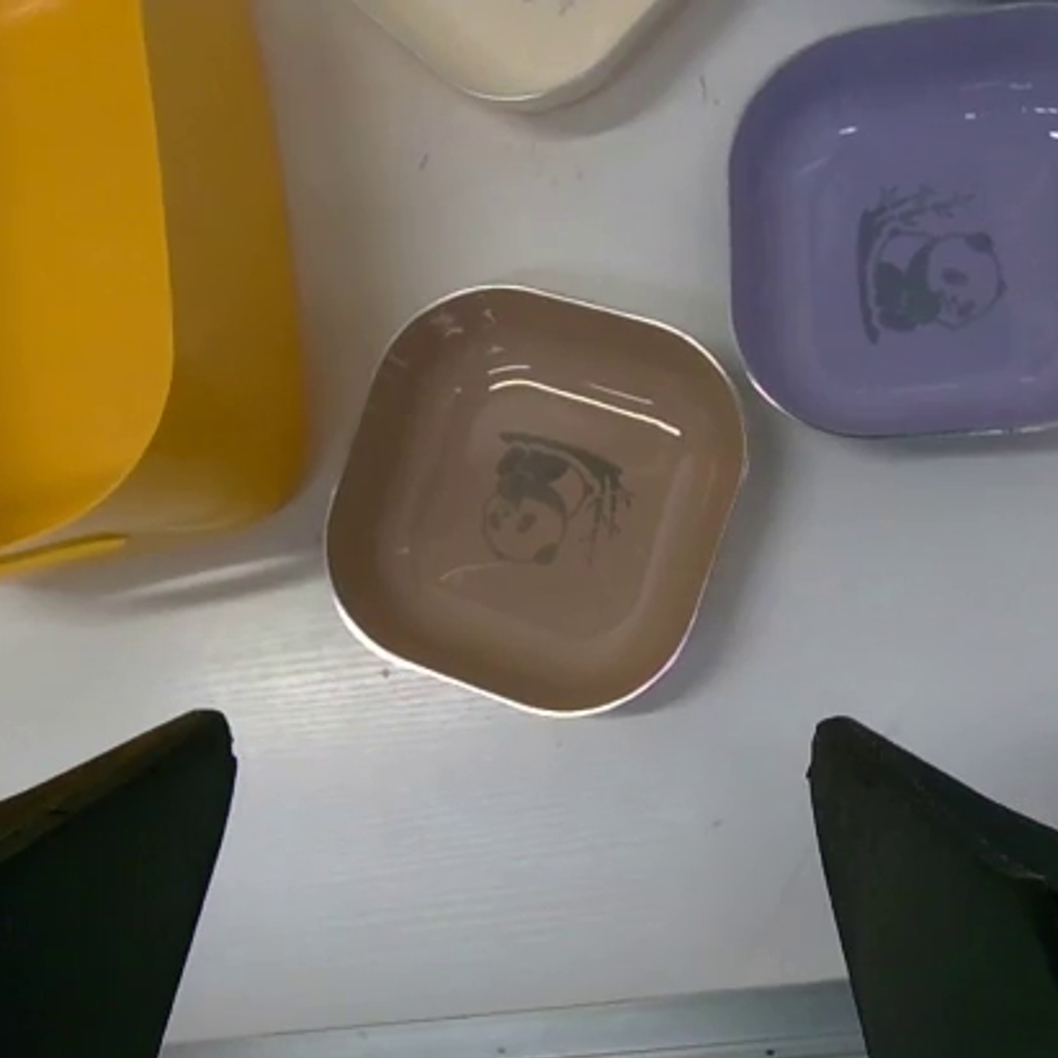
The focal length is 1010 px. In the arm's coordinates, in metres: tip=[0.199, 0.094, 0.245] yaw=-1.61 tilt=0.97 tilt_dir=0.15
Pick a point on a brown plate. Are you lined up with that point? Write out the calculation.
Brown plate: pixel (541, 498)
Going straight down, the gripper lands at: (716, 709)
Offset right in the picture: about -0.066 m
Offset up in the picture: about 0.082 m
Picture right, in the arm's axes = (cos(yaw), sin(yaw)) = (cos(-1.61), sin(-1.61)) = (-0.039, -0.999)
Picture up, in the arm's axes = (-sin(yaw), cos(yaw)) = (0.999, -0.039)
Move = offset right * picture right + offset up * picture up = -0.066 * (-0.039, -0.999) + 0.082 * (0.999, -0.039) = (0.084, 0.063) m
Goal = tip + move = (0.199, 0.094) + (0.084, 0.063) = (0.283, 0.157) m
Length of the move = sqrt(0.084^2 + 0.063^2) = 0.105 m
Lined up (within 0.02 m)? 0.105 >= 0.02, so no
